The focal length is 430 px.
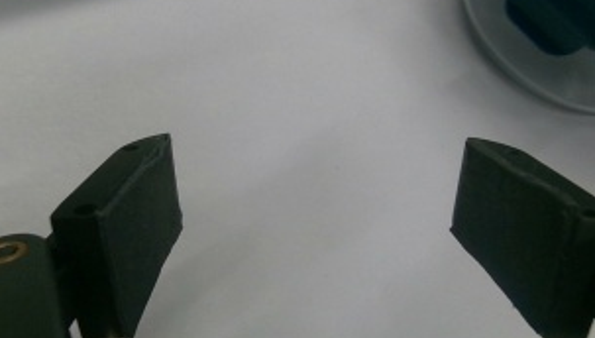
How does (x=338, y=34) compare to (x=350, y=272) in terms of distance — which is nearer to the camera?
(x=350, y=272)

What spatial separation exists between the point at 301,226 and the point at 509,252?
0.272 ft

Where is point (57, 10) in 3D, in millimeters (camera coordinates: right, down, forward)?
(-98, -65, 173)

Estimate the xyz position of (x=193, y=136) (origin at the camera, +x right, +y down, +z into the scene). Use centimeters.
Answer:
(-4.0, -1.2, 16.5)

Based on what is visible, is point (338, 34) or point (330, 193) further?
point (338, 34)

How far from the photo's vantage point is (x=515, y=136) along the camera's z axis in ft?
0.709

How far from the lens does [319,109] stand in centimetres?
18.9

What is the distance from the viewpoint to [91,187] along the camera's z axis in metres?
0.079

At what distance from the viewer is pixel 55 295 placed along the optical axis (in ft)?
0.201

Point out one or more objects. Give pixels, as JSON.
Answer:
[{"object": "container", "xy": [580, 48]}]

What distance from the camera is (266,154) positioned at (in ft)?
0.560

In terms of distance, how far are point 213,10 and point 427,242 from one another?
14.0cm

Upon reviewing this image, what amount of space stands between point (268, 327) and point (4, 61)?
0.450 feet

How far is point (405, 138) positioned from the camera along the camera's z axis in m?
0.195

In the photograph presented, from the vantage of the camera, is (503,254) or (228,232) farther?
(228,232)

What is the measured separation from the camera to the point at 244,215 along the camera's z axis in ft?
0.513

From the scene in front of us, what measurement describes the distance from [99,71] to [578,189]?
162mm

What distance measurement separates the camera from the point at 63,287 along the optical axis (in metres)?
0.069
